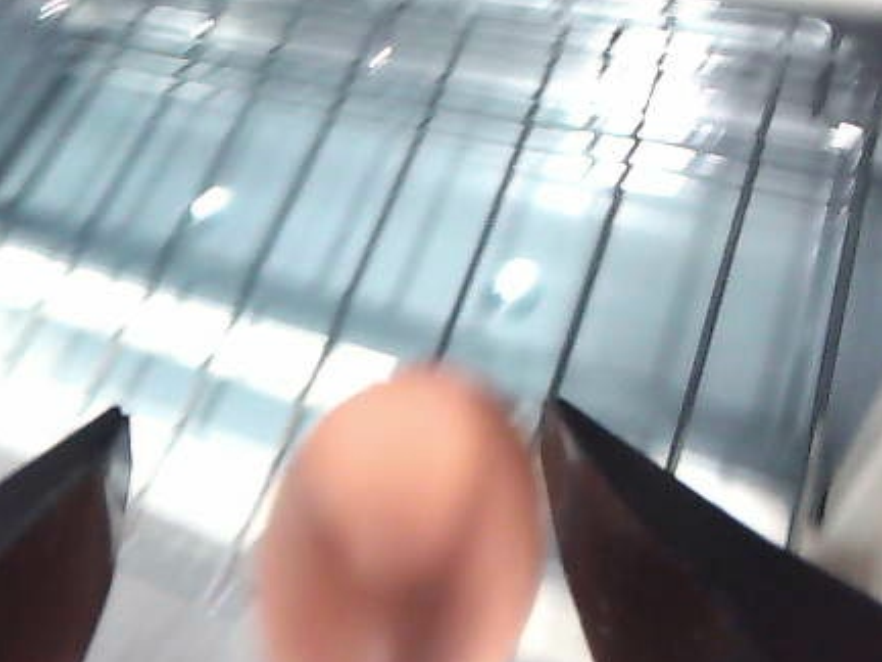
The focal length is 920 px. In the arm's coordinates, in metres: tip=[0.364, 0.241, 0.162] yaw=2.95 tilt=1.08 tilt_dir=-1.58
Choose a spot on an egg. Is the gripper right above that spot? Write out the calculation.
Egg: at (401, 532)
Where the gripper would land: (370, 472)
Error right in the image ≈ 0.005 m
Error up in the image ≈ -0.008 m
Image right, in the arm's axes = (cos(yaw), sin(yaw)) = (cos(2.95), sin(2.95)) = (-0.982, 0.190)
Image up, in the arm's axes = (-sin(yaw), cos(yaw)) = (-0.190, -0.982)
Move = error right · image right + error up · image up = 0.005 · (-0.982, 0.190) + (-0.008) · (-0.190, -0.982) = (-0.003, 0.009) m
New position = tip + move = (0.364, 0.241) + (-0.003, 0.009) = (0.361, 0.250) m
Distance to move = √((-0.003)² + 0.009²) = 0.009 m
Lined up (within 0.02 m)? 0.009 < 0.02, so yes
